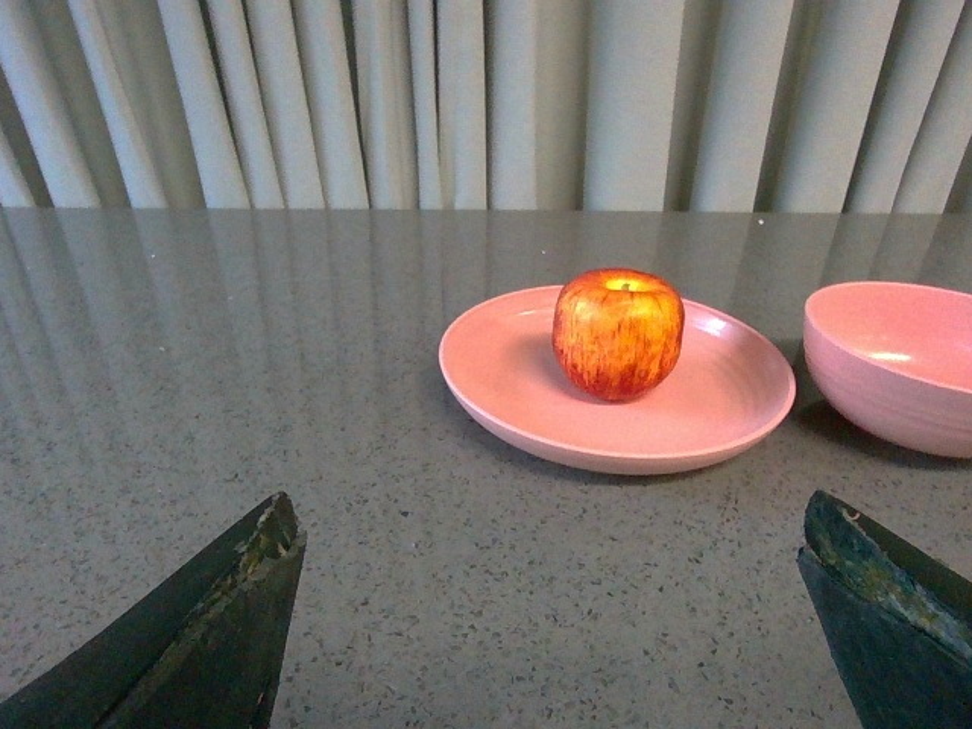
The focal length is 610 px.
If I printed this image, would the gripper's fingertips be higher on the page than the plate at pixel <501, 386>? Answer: no
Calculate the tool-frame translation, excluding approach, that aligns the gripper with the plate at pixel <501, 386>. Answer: 1 millimetre to the right, 109 millimetres down
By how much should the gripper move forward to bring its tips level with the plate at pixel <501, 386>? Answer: 216 millimetres
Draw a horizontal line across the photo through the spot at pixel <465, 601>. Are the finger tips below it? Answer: no
